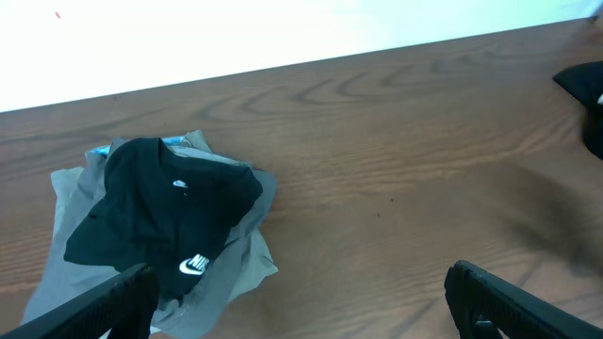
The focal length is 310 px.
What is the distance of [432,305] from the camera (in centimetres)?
43.9

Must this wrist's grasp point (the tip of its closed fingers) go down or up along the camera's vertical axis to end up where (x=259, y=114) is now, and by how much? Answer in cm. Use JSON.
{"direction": "up", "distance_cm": 14.3}

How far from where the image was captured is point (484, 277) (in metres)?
0.08

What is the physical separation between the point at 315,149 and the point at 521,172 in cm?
39.1

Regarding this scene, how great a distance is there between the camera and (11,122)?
1.845ft

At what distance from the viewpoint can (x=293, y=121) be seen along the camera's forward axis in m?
0.60

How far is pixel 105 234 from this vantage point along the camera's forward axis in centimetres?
34.1

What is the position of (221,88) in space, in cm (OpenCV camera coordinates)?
(-17.2, -17.1, 63.8)

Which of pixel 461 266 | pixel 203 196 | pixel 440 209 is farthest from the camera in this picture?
pixel 440 209

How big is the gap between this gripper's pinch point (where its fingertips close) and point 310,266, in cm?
38.0

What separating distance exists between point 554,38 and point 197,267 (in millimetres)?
1018

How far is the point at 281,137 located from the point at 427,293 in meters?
0.36

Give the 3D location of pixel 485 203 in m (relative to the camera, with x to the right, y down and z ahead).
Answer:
(0.317, 0.059, 0.531)

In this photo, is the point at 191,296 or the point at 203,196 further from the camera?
the point at 203,196

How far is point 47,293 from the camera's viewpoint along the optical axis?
1.206 ft

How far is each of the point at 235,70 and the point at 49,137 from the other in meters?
0.37

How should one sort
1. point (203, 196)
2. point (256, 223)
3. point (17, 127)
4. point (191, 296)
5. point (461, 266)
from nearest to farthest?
point (461, 266), point (191, 296), point (203, 196), point (256, 223), point (17, 127)

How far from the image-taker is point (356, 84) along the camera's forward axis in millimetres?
666

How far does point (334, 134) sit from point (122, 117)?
16.16 inches

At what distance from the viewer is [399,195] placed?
530mm

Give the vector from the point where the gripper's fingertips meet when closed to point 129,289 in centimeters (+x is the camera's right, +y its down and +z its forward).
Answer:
(-4.5, -0.2, -1.5)

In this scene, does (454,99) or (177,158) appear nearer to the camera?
(177,158)

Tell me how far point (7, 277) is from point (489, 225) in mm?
735

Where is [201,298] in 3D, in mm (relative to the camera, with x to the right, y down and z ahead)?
(-121, 151, 358)

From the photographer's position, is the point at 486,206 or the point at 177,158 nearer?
the point at 177,158

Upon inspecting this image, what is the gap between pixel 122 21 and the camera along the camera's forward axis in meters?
0.51

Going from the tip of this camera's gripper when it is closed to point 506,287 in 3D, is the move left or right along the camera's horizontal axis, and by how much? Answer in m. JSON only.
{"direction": "right", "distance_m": 0.050}
